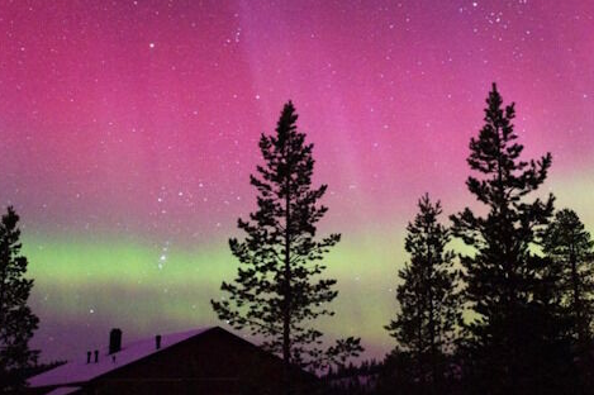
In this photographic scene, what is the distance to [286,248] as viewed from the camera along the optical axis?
97.4 ft

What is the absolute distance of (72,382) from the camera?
57.9 metres

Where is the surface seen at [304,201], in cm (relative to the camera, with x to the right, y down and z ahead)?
(41, 16, 2994)

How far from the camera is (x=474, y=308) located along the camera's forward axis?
27658mm

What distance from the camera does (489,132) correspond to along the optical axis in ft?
94.1

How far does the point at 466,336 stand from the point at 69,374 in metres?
44.9

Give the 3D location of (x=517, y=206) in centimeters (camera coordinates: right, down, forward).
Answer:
(881, 42, 2761)

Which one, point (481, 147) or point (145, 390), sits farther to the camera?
point (145, 390)

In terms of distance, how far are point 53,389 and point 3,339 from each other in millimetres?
18045

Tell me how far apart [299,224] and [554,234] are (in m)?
14.4

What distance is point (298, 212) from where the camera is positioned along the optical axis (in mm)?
29874

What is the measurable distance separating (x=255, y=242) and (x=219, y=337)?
27.4 metres

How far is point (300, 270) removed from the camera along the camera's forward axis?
96.8 feet

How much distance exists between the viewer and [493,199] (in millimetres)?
27990

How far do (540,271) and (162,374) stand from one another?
32965 mm

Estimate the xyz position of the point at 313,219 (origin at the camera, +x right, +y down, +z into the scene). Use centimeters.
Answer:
(77, 89, 2972)

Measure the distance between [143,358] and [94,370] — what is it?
7167 mm

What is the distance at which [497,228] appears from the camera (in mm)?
27425

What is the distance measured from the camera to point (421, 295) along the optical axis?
34175 millimetres

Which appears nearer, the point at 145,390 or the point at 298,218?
the point at 298,218
